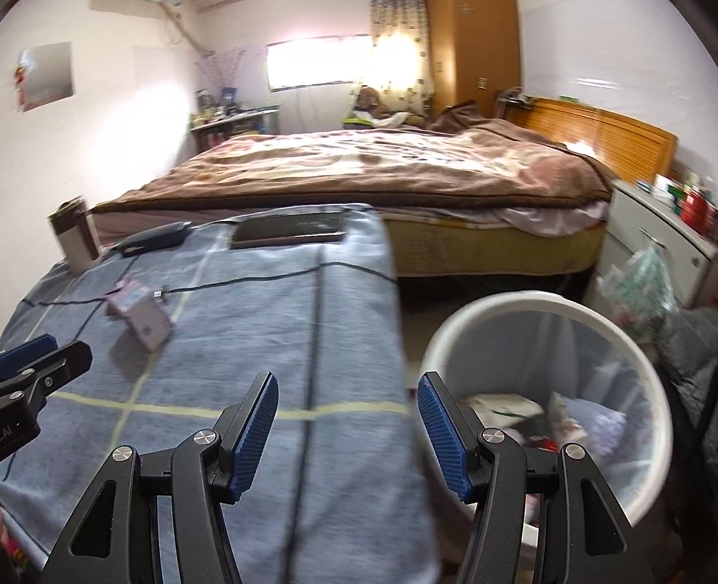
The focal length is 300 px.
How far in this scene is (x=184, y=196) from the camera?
66.4cm

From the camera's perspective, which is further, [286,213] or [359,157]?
[359,157]

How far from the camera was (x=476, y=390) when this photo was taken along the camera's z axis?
0.884 ft

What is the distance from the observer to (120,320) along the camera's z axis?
25.6cm

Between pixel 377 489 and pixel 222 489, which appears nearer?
pixel 222 489

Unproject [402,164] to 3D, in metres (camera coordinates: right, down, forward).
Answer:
(0.149, -0.426, 0.925)

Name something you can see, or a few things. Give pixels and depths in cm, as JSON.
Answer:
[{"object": "carton", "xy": [143, 318], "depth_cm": 20.8}, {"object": "white bin", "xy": [549, 305], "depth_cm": 25.6}]

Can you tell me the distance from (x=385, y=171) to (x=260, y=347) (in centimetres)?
79.3

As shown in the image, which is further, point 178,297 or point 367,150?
point 367,150

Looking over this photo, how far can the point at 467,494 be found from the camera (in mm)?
60

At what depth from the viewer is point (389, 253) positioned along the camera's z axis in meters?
0.349

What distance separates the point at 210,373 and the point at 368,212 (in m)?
0.308

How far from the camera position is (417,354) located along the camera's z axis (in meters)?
0.845

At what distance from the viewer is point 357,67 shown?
6.940 ft

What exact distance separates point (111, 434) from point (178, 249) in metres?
0.296

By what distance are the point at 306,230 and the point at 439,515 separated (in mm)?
346

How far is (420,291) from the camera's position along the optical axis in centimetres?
102.3

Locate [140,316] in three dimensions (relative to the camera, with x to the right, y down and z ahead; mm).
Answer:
(-187, 19, 204)
